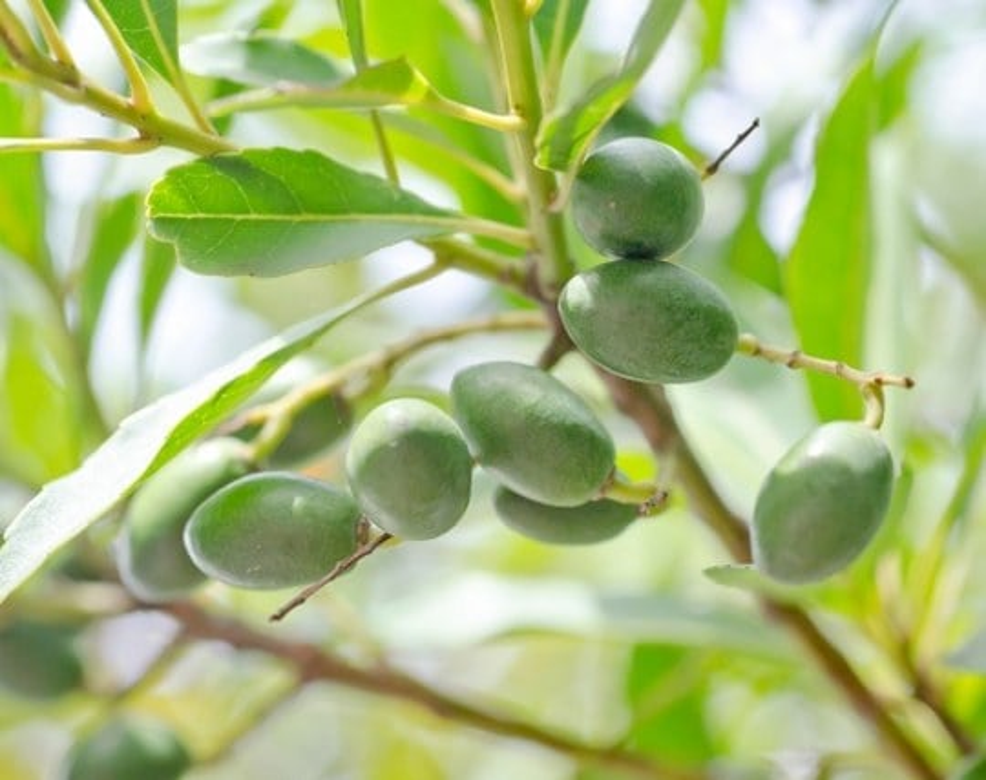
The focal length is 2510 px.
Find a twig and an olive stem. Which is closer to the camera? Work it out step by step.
Twig: pixel (331, 576), depth: about 39.2 cm
Olive stem: pixel (367, 368), depth: about 45.2 cm
Comparison: 39.2 < 45.2
Closer to the camera: twig
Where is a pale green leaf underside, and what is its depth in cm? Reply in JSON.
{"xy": [283, 214], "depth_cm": 40.0}
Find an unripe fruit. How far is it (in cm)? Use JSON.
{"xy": [272, 530], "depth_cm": 39.0}
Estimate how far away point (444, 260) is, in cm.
42.5
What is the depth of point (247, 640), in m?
0.56
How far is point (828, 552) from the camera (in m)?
0.39
